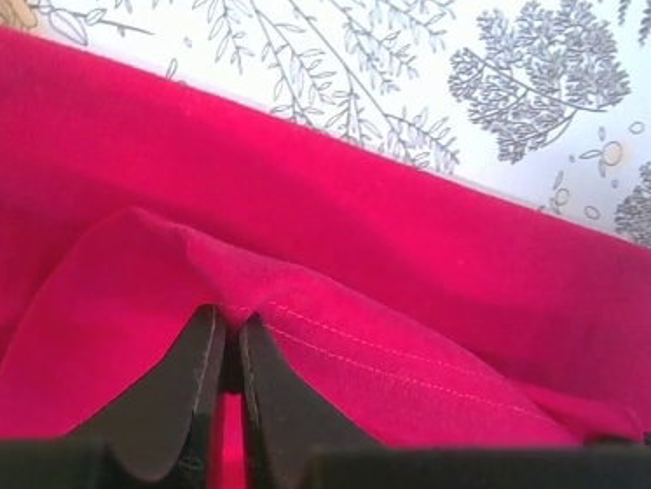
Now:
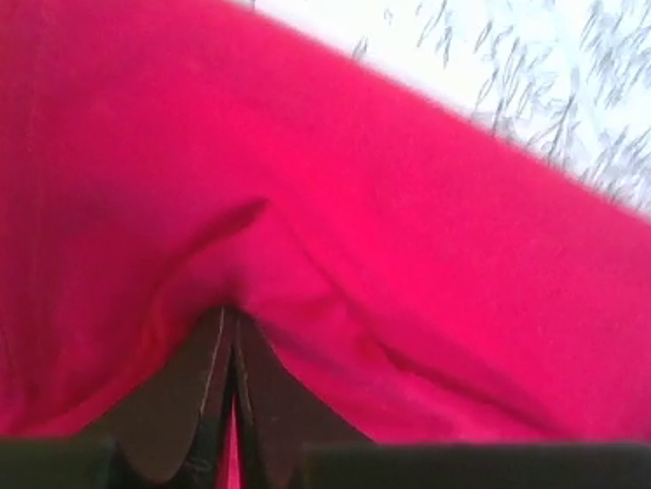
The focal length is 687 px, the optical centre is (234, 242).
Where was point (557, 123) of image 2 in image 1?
[345, 109]
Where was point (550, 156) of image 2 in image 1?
[347, 135]
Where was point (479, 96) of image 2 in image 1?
[274, 94]
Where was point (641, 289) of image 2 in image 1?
[457, 237]
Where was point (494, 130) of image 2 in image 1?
[294, 118]
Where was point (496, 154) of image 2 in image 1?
[302, 137]
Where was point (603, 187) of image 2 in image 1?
[400, 157]
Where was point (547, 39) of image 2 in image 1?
[317, 48]
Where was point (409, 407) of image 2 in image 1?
hidden
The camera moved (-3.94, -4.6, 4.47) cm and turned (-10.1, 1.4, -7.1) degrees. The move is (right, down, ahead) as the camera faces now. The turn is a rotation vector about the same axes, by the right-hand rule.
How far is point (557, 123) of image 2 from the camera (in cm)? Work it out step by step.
Match in image 1: (345, 109)
Lens distortion: small
Corrected for the turn = (345, 109) rotated by (10.1, -1.4, 7.1) degrees = (357, -7)
Disparity in x = 357 − 557 = -200 px
Pixels from centre = 357 − 234 = 123 px
Depth = (focal length × move right − pixels from centre × move ahead) / disparity = (687 × (-3.94) − 123 × 4.47) / (-200) = (-2706.78 − 549.81) / (-200) = -3256.59 / (-200) = 16.3 cm
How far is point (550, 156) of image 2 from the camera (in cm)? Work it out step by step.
Match in image 1: (347, 135)
Lens distortion: small
Corrected for the turn = (347, 135) rotated by (10.1, -1.4, 7.1) degrees = (355, 22)
Disparity in x = 355 − 550 = -195 px
Pixels from centre = 355 − 234 = 121 px
Depth = (focal length × move right − pixels from centre × move ahead) / disparity = (687 × (-3.94) − 121 × 4.47) / (-195) = (-2706.78 − 540.87) / (-195) = -3247.65 / (-195) = 16.7 cm
